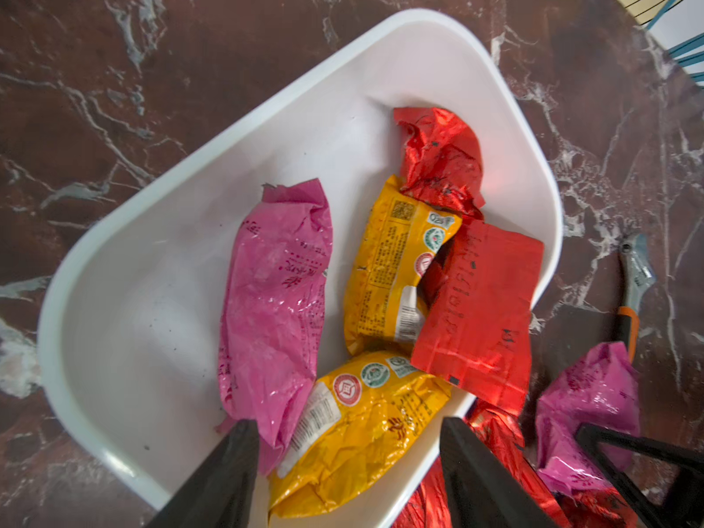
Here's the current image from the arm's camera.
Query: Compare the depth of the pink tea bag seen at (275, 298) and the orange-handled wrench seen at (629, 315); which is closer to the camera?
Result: pink tea bag
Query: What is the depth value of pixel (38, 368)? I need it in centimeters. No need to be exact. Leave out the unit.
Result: 14
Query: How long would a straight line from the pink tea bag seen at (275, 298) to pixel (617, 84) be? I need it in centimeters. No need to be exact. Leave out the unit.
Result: 45
